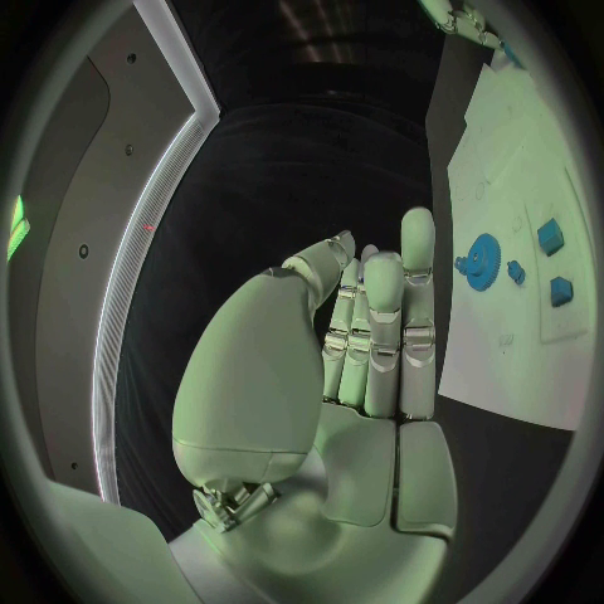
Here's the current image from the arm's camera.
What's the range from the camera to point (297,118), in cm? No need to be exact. about 99 centimetres
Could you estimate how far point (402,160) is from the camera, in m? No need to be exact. about 0.73 metres
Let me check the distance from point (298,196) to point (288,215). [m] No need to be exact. about 0.10 metres
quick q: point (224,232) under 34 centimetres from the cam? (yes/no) no
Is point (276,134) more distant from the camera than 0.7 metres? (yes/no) yes
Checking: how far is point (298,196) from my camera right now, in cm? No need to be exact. about 80 centimetres
